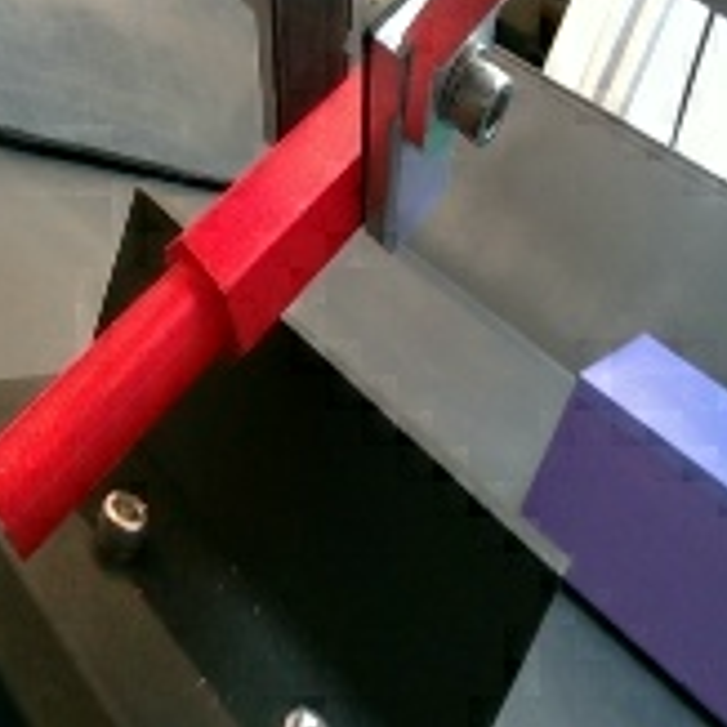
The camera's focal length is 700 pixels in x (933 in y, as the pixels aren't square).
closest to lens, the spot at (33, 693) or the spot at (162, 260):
spot at (33, 693)
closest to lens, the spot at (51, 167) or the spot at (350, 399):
spot at (350, 399)
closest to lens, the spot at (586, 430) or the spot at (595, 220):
spot at (586, 430)
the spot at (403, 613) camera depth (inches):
5.6
